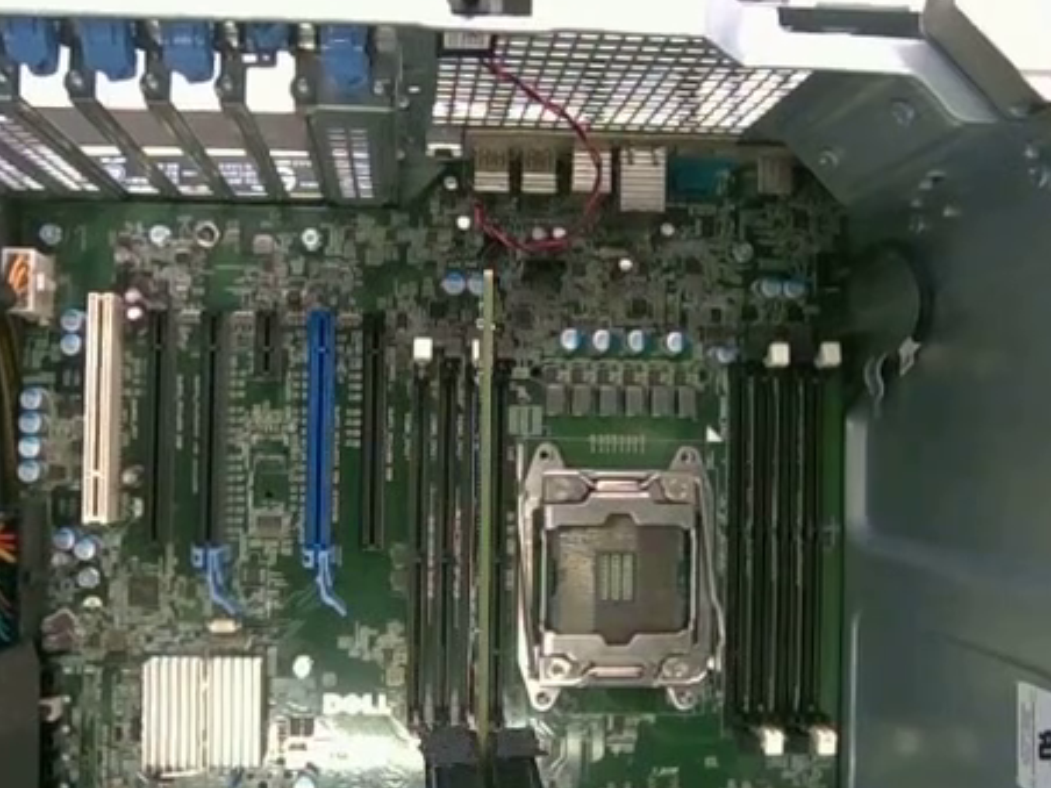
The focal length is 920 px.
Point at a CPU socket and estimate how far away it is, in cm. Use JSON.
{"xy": [619, 612], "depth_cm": 35.5}
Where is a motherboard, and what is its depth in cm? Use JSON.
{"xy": [387, 475], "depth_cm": 35.5}
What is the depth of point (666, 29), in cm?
21.1
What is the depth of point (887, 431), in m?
0.337
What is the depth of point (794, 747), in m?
0.345
